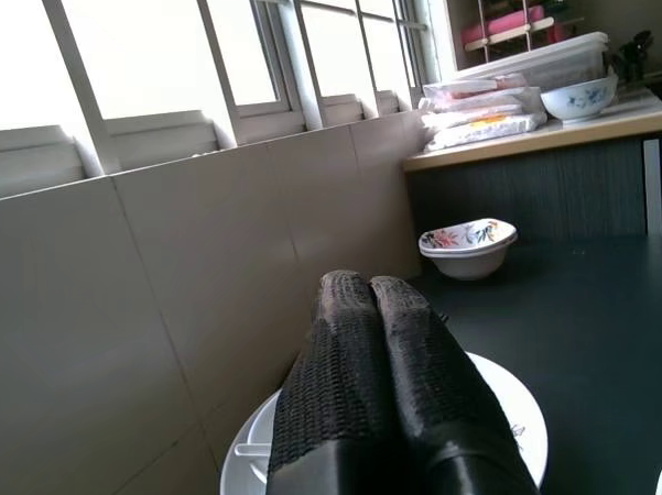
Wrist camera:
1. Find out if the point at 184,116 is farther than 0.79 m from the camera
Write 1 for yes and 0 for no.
0
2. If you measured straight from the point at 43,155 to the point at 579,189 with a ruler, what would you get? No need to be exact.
Roughly 68 cm.
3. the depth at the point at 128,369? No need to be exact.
It's 35 cm away.
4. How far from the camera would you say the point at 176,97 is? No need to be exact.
Somewhere near 52 cm.
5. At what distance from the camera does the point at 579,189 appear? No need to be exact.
Depth: 67 cm.
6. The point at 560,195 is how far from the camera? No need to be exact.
That's 69 cm.
